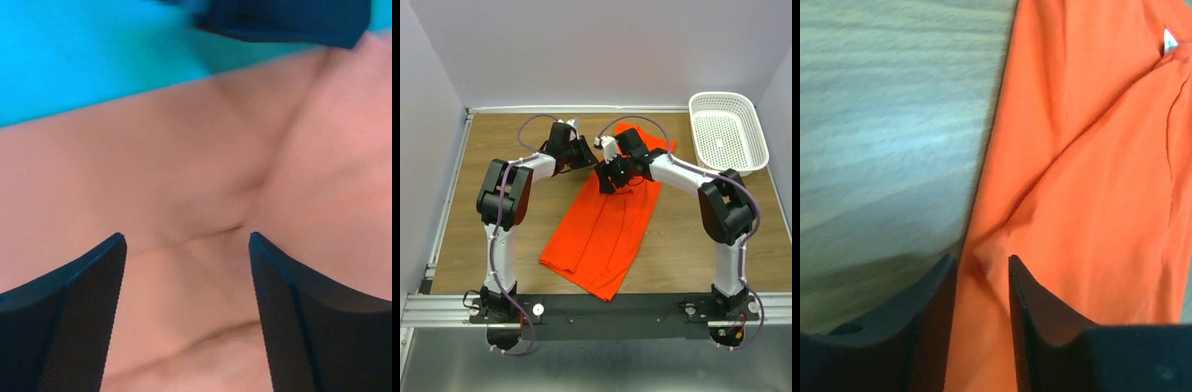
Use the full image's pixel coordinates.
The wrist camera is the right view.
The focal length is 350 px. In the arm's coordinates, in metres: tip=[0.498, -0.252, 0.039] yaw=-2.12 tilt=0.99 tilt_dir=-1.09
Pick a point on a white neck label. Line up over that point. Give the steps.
White neck label: at (1169, 40)
Going straight down, the gripper lands at: (956, 251)
Offset right in the picture ≈ 0.184 m
Offset up in the picture ≈ 0.137 m
Picture right, in the arm's axes = (cos(yaw), sin(yaw)) = (cos(-2.12), sin(-2.12)) = (-0.522, -0.853)
Picture up, in the arm's axes = (-sin(yaw), cos(yaw)) = (0.853, -0.522)
Move = offset right × picture right + offset up × picture up = 0.184 × (-0.522, -0.853) + 0.137 × (0.853, -0.522) = (0.021, -0.228) m
Goal = tip + move = (0.498, -0.252) + (0.021, -0.228) = (0.519, -0.480) m
Length of the move = √(0.021² + (-0.228)²) = 0.229 m
Already lined up (within 0.02 m)? 0.229 ≥ 0.02, so no
